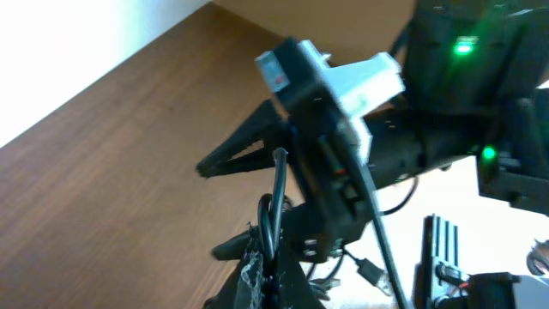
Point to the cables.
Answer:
(273,206)

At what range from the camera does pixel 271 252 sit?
0.263 ft

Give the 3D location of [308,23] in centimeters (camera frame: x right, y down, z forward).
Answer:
(9.3, -36.5, 77.1)

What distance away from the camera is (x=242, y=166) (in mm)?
226

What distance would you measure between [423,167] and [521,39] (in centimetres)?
8.9

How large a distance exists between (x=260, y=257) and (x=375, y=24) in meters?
0.766

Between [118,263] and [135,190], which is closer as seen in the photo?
[118,263]

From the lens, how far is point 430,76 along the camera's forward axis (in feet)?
0.528

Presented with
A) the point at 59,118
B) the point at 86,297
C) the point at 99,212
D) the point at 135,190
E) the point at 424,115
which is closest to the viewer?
the point at 424,115

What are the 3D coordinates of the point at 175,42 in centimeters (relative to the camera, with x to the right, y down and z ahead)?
(-24.7, -27.9, 68.8)

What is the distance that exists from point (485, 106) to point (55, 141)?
590 mm

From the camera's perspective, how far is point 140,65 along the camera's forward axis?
61.6 cm

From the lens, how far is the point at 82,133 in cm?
49.2

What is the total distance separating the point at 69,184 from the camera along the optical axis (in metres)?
0.439

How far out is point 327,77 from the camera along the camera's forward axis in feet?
0.416

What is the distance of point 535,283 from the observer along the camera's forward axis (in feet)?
1.086

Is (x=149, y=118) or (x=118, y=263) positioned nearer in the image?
(x=118, y=263)

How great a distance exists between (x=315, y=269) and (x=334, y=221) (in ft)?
1.151
